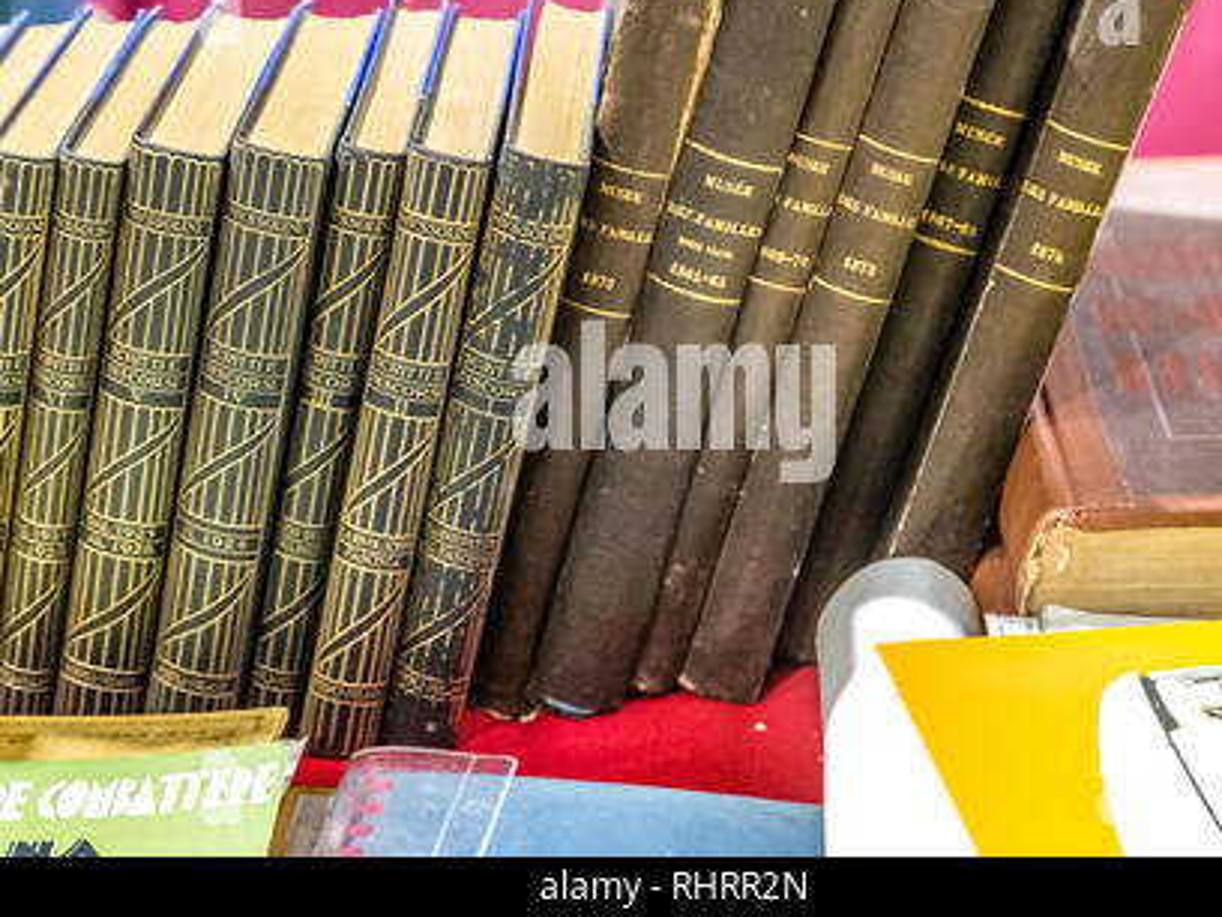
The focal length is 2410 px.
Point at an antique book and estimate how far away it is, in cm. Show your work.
Location: (408, 385)
Edges: (330, 750), (480, 19)
Size in the image = √((480 − 330)² + (750 − 19)²) = 746 px
Actual size ≈ 23.0 cm
Distance = focal length × actual size / size in the image = 2410 × 23.0 / 746 = 74.3 cm
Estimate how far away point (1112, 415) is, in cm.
77.1
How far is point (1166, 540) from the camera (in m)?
0.730
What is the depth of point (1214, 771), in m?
0.630
